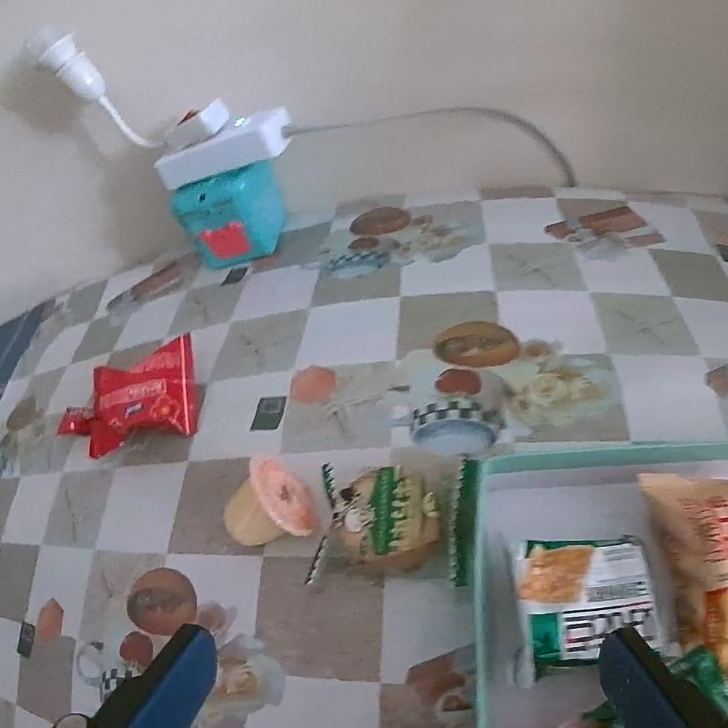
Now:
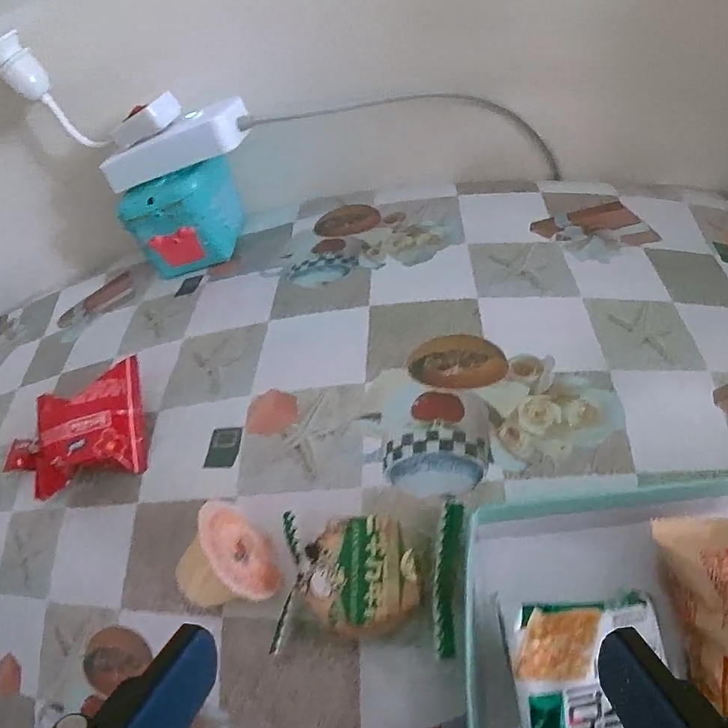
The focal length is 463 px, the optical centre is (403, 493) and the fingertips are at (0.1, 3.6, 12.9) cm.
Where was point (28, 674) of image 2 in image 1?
[70, 617]
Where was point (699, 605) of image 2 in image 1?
[684, 549]
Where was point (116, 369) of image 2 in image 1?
[170, 345]
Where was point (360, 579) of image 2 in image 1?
[388, 517]
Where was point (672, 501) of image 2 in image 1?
[663, 462]
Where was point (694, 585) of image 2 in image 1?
[679, 532]
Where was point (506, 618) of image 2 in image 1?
[511, 549]
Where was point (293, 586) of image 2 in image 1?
[328, 525]
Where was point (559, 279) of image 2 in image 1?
[569, 275]
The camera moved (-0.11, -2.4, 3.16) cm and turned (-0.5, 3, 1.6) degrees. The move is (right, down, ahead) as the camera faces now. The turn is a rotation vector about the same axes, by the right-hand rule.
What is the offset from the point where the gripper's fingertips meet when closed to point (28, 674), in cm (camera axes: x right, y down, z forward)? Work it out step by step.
Same point in image 1: (70, 617)
Lens distortion: too large to triangulate
Estimated depth ≈ 19.1 cm
Right of the camera ≈ -22.4 cm
Down from the camera ≈ 10.8 cm
From the fingertips = (right, down, depth) − fingertips = (-22.4, 10.8, 19.1) − (0.1, 3.6, 12.9) = (-22.5, 7.2, 6.2) cm
Would closing now pinch that exact spot? no
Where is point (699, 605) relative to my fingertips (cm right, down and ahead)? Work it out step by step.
Same point in image 1: (684, 549)
Lens distortion: too large to triangulate
Estimated depth ≈ 14.4 cm
Right of the camera ≈ 11.1 cm
Down from the camera ≈ 4.2 cm
From the fingertips = (right, down, depth) − fingertips = (11.1, 4.2, 14.4) − (0.1, 3.6, 12.9) = (11.0, 0.6, 1.5) cm
Would closing now pinch that exact spot? no
